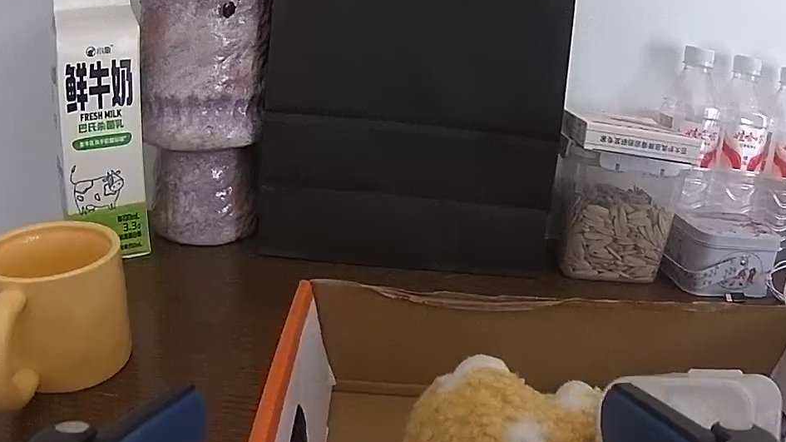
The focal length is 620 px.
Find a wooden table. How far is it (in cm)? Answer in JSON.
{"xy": [210, 297], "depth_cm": 46.2}
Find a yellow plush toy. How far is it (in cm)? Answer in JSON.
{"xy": [492, 405], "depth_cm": 22.7}
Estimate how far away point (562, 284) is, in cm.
54.9
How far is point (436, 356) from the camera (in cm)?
35.6
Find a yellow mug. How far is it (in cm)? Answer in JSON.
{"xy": [47, 310], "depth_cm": 30.1}
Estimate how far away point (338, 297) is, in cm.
34.3
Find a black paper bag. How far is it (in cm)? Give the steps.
Pixel: (422, 81)
Opposite edges: (267, 65), (564, 95)
Apparent size = sqrt((564 - 267)^2 + (95 - 65)^2) = 299 px
Actual size ≈ 25.2 cm
Depth = focal length * actual size / apparent size = 620 * 25.2 / 299 = 52.3 cm
